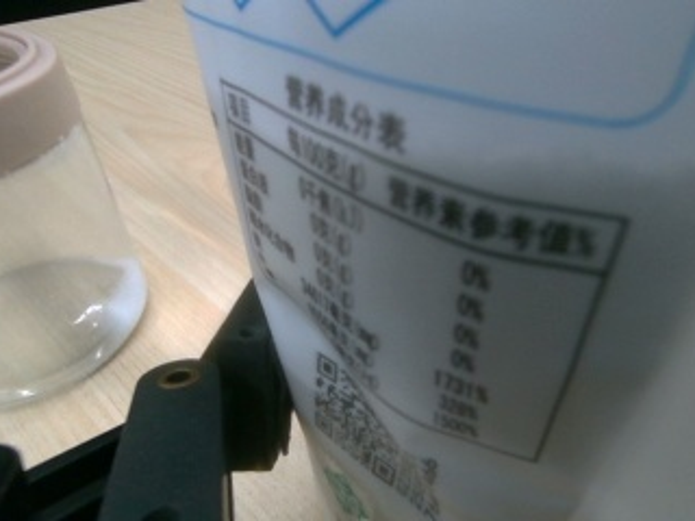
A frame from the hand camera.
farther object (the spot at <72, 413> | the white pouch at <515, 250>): the spot at <72, 413>
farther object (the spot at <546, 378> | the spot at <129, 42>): the spot at <129, 42>
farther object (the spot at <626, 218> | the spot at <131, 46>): the spot at <131, 46>
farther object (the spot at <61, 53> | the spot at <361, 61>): the spot at <61, 53>
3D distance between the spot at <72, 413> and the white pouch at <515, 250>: 159 mm
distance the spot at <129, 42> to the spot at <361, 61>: 461 mm
